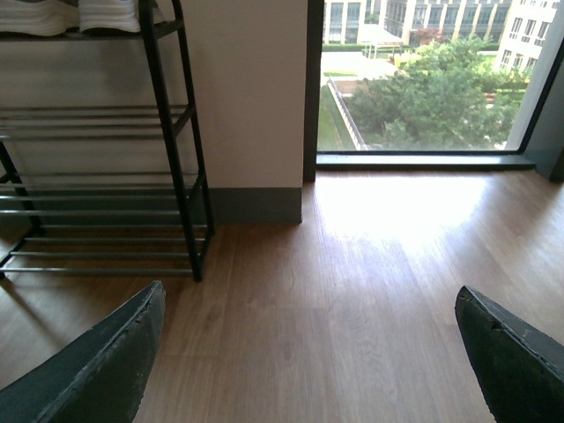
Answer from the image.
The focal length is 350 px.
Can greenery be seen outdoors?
Yes, it can.
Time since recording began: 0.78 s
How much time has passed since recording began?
0.78 s
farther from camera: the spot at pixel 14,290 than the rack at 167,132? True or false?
True.
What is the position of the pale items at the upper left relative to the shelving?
The pale items are on the top shelf of the dark rack.
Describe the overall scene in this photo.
An indoor space with a wood-look floor has a dark metal rack against a pale wall on the left and a large window on the right. Trees and buildings are visible outside in daylight. Two dark gripper fingers reach in from the lower corners.
